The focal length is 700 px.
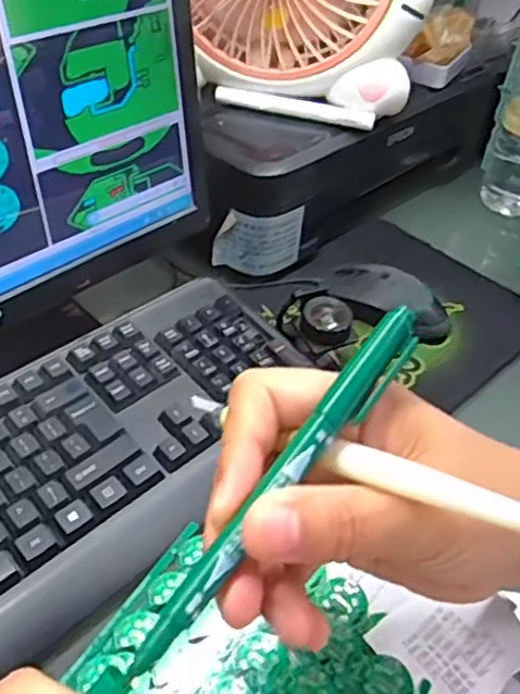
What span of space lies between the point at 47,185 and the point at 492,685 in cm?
37.0

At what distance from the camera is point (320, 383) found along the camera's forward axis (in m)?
0.232

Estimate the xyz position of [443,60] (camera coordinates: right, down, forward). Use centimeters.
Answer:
(18.6, -29.1, 68.4)

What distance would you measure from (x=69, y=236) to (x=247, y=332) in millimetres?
150

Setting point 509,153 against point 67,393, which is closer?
point 67,393

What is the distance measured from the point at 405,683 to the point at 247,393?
5.63 inches

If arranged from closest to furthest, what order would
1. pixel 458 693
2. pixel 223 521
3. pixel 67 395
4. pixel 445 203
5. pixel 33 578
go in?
pixel 223 521
pixel 458 693
pixel 33 578
pixel 67 395
pixel 445 203

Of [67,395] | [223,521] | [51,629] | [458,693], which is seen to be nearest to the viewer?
[223,521]

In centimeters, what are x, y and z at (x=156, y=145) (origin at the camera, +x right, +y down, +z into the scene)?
(-7.7, -15.0, 50.8)

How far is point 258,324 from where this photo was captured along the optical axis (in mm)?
553

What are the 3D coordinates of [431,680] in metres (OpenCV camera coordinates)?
(0.066, 0.128, 0.290)

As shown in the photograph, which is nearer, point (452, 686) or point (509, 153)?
point (452, 686)

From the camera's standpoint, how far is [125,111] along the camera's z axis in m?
0.475

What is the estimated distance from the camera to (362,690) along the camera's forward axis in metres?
0.288

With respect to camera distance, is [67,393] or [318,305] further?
[318,305]

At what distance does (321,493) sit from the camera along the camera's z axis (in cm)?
21.0

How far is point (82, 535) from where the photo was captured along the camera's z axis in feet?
1.357

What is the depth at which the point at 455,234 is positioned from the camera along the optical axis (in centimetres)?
80.6

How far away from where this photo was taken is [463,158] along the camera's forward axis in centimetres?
78.1

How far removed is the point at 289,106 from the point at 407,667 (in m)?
0.467

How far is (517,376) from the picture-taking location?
628 millimetres

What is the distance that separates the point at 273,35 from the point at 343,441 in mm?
456

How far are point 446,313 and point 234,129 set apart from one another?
24.2 cm
